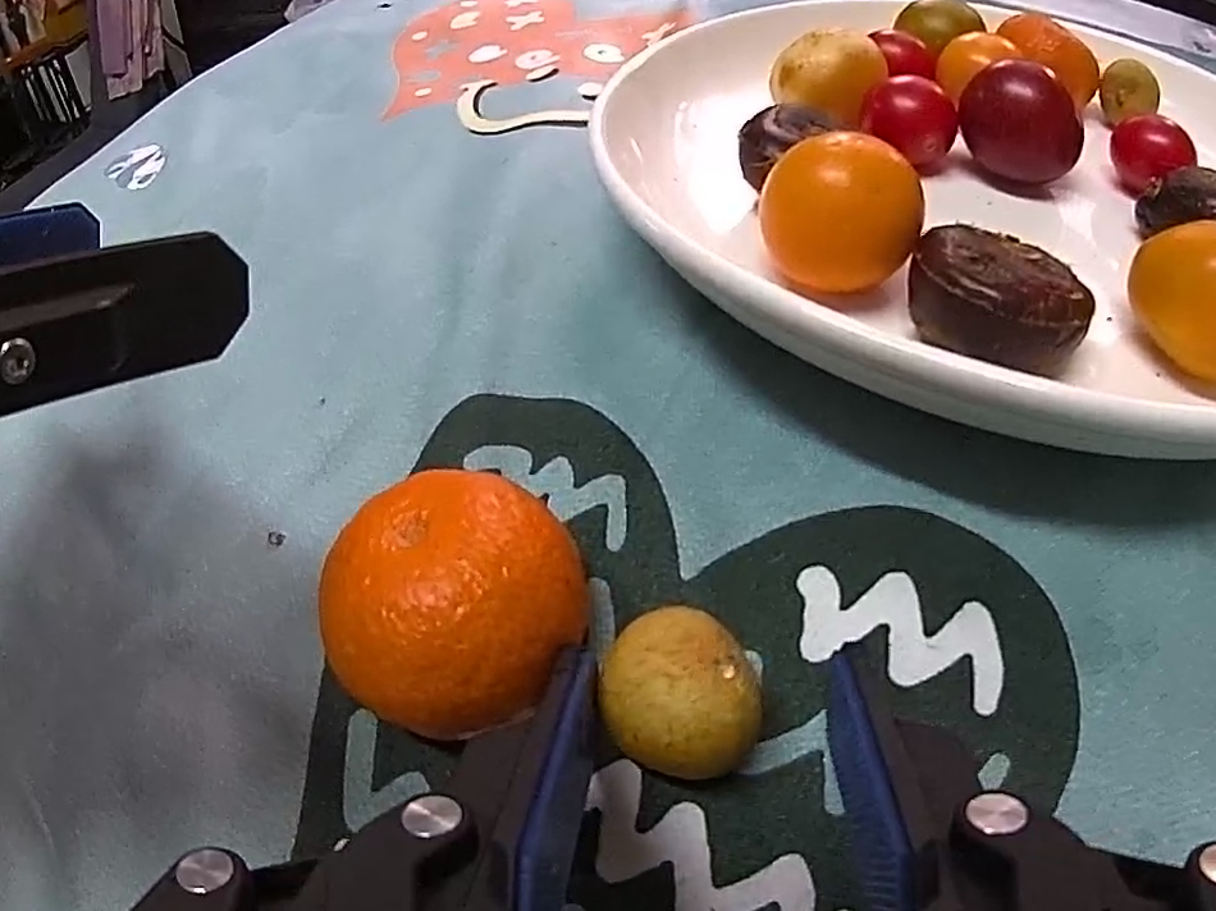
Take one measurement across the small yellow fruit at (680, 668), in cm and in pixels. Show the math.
Real span ~ 2.7 cm
Endpoints: (680, 607), (680, 778)
Span in the image = 778 - 607 = 171 px
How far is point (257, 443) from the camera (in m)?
0.174
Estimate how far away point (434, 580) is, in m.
0.110
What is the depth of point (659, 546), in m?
0.150
